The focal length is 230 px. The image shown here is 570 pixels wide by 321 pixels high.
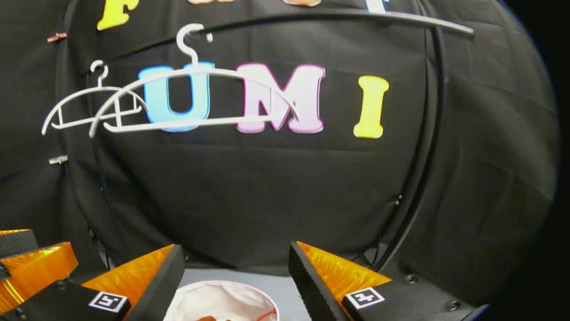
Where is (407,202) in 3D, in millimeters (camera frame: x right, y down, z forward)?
(720, 270, 1116)

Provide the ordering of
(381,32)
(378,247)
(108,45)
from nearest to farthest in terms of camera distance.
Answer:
(108,45) < (381,32) < (378,247)

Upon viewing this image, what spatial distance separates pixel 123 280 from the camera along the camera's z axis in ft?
0.249

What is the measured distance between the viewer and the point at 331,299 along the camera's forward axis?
7.9 centimetres

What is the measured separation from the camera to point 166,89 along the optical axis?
74.2 centimetres

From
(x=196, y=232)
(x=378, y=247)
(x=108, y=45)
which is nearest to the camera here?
(x=108, y=45)

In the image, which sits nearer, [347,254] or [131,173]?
[131,173]

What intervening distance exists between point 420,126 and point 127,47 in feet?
4.819

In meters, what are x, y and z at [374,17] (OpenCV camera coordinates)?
(0.114, -0.175, 0.184)

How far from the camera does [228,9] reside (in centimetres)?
68.1

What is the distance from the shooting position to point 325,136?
0.936 meters

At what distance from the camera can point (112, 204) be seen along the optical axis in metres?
0.889

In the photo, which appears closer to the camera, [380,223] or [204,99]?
[204,99]

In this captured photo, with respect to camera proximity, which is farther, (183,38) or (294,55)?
(294,55)

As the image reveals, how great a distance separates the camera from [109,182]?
0.846 m

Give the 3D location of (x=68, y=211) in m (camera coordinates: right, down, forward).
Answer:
(-1.156, 0.352, 0.738)

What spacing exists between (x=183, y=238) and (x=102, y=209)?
1.653 ft

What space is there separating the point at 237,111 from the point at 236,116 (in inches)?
0.88

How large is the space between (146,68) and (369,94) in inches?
37.93

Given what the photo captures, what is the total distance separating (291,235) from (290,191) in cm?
32.0

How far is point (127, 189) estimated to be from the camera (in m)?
0.907

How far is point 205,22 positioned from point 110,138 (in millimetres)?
730

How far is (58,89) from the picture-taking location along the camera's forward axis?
566mm
